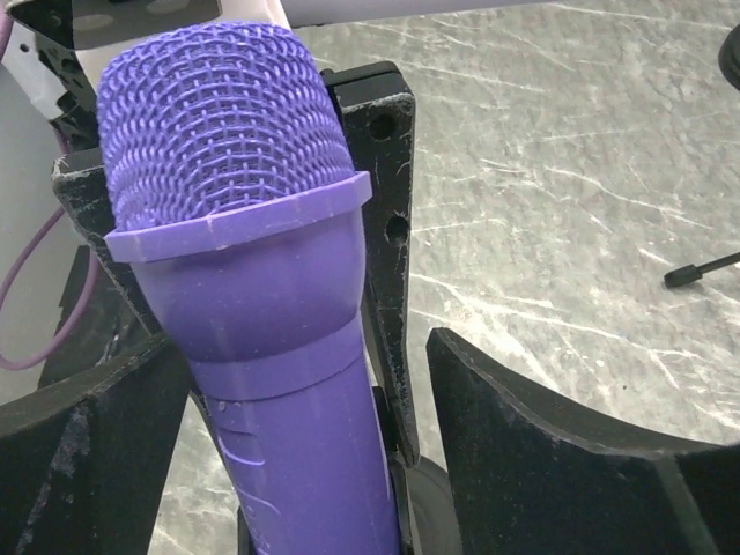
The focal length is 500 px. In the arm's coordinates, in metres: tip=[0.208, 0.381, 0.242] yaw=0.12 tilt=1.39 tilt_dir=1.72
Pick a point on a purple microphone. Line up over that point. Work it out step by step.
Purple microphone: at (237, 187)
Going straight down, the gripper lands at: (376, 466)
Gap right in the image ≈ -0.001 m
Gap up in the image ≈ 0.006 m
Image right, in the arm's axes = (cos(yaw), sin(yaw)) = (cos(0.12), sin(0.12)) = (0.993, 0.120)
Image up, in the arm's axes = (-sin(yaw), cos(yaw)) = (-0.120, 0.993)
Move = gap right · image right + gap up · image up = -0.001 · (0.993, 0.120) + 0.006 · (-0.120, 0.993) = (-0.002, 0.006) m
Target = tip + move = (0.208, 0.381) + (-0.002, 0.006) = (0.206, 0.387) m
Length of the move = √((-0.002)² + 0.006²) = 0.006 m
Already lined up (within 0.02 m)? 0.006 < 0.02, so yes
